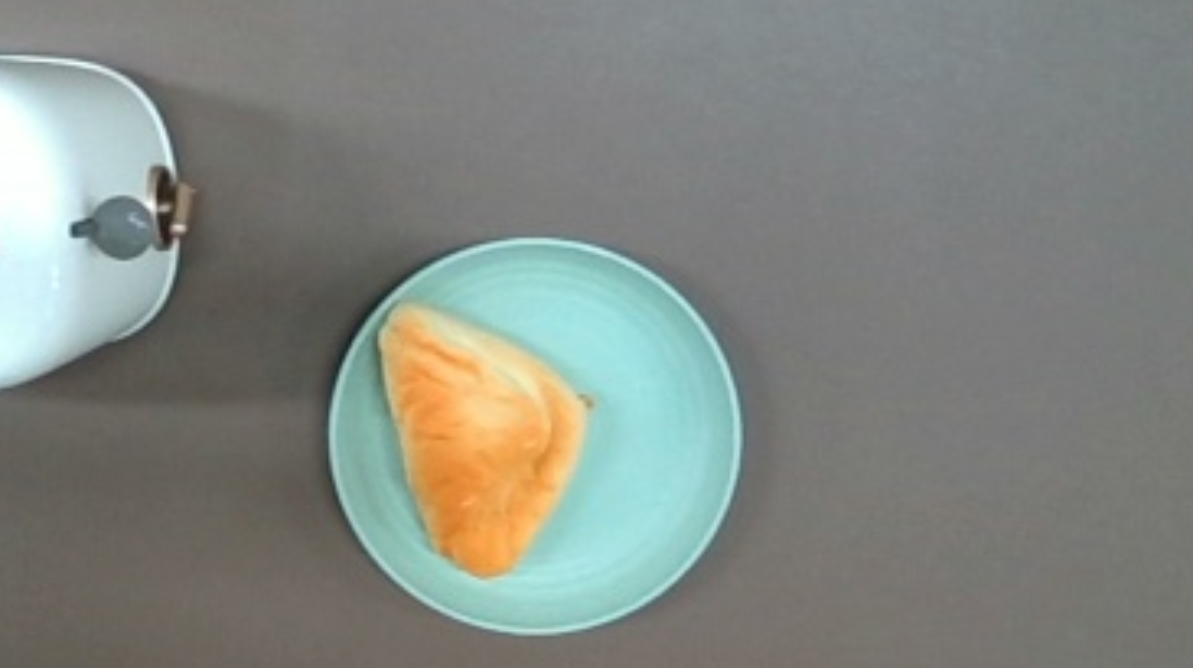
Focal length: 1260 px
1. Quick one: depth of the button?
Roughly 48.1 cm from the viewpoint.
2. Not the pixel distance, the real one: how far is the plate at (x=669, y=522) from the button at (x=115, y=226)?
I get 30.5 cm.
3. Width of the plate please.
Somewhere near 20.2 cm.
